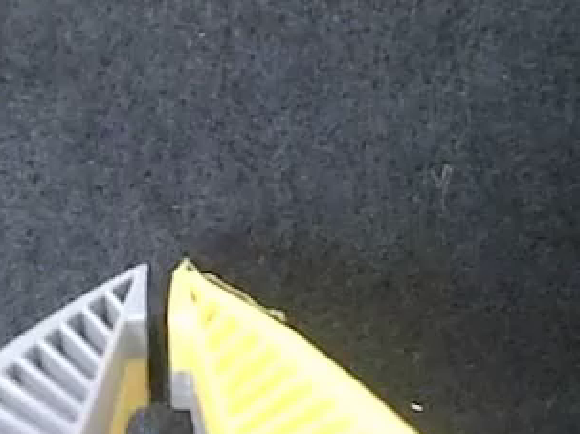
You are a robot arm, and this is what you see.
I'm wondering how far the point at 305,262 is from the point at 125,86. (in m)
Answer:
Measured in 3D, the distance from the point at 125,86 to the point at 305,262 is 0.040 m.
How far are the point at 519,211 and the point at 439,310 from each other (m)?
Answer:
As the crow flies, the point at 519,211 to the point at 439,310 is 0.019 m.
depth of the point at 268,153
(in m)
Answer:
The image puts the point at 268,153 at a depth of 0.136 m.
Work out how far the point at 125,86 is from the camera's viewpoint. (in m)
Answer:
The depth of the point at 125,86 is 0.135 m.
